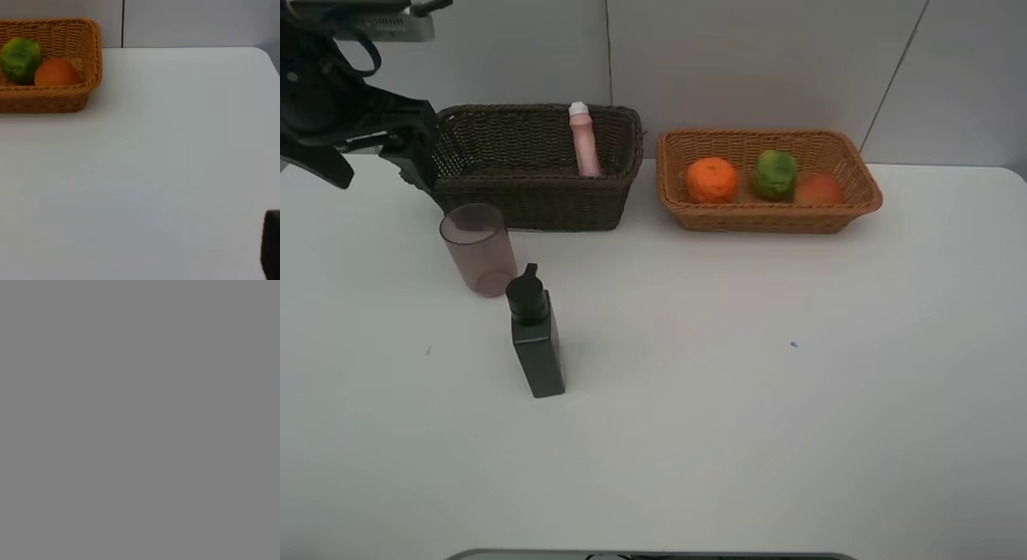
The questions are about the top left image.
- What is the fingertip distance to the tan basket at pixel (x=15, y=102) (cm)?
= 43.7
